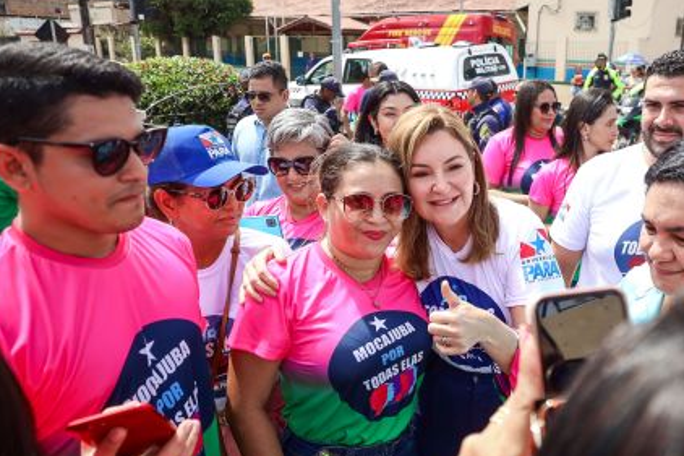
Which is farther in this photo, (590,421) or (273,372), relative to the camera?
(273,372)

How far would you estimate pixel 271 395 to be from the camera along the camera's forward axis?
2.16 meters

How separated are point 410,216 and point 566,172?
2310 millimetres

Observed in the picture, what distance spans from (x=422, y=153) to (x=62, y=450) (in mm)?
1376

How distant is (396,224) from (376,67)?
930 cm

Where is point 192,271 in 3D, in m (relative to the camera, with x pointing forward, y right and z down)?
(1.95, -0.44, 0.13)

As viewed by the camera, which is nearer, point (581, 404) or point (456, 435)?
point (581, 404)

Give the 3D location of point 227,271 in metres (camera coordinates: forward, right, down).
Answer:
(2.55, -0.44, 0.18)

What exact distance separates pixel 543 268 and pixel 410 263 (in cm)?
51

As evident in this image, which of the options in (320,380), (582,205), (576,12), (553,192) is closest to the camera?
(320,380)

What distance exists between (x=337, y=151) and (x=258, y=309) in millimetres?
594

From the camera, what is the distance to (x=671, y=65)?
2.71m

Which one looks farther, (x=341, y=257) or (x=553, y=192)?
(x=553, y=192)

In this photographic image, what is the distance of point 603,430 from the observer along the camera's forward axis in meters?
0.51

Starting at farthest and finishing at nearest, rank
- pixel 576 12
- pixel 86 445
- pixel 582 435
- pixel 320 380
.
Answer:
pixel 576 12
pixel 320 380
pixel 86 445
pixel 582 435

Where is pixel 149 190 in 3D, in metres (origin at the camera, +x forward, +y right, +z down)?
(2.55, -0.72, -0.14)

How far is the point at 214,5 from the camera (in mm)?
32663

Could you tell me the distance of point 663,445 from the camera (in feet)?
1.54

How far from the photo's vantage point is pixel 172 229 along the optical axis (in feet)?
6.81

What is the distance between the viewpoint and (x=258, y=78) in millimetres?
5540

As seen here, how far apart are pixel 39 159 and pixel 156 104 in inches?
392

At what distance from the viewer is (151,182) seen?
248 centimetres

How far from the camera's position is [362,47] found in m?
21.2
